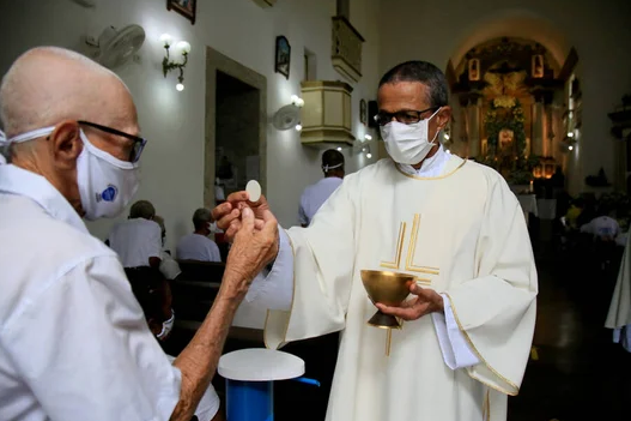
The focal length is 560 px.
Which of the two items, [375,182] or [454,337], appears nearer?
[454,337]

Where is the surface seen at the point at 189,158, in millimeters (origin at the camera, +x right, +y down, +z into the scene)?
(-1639, -671, 7362)

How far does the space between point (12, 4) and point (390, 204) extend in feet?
13.9

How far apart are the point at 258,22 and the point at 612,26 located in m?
13.4

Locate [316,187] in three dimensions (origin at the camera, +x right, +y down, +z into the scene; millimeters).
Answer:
(14, -262, 6485)

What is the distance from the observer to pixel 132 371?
1062mm

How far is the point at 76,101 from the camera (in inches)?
47.6

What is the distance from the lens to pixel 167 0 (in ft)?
22.4

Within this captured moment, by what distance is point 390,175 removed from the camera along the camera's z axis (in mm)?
2199

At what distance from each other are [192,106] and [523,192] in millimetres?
13277

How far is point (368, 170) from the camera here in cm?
225

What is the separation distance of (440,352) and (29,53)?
1502 millimetres

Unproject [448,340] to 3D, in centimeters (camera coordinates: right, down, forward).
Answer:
(44, 43, 187)

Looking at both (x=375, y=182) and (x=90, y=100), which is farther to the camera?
(x=375, y=182)

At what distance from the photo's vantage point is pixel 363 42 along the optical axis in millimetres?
15697

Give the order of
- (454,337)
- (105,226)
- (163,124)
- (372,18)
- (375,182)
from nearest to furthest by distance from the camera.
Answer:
(454,337), (375,182), (105,226), (163,124), (372,18)

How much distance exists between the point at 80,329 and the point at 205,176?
6817 mm

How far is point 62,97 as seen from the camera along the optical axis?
47.1 inches

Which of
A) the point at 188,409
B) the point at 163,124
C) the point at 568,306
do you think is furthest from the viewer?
the point at 568,306

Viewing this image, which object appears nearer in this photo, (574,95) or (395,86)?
(395,86)

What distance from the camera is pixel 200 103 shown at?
758 centimetres

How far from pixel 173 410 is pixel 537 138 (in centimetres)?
2860

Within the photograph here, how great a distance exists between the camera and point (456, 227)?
2.02 m
